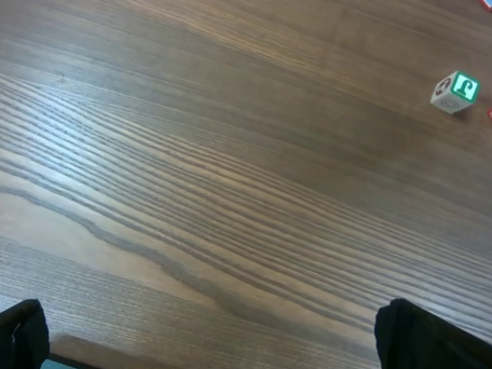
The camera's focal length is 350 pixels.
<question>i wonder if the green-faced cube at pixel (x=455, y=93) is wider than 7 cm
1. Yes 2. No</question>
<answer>2</answer>
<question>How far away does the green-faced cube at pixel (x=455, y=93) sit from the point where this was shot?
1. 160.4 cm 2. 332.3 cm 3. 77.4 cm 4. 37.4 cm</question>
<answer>4</answer>
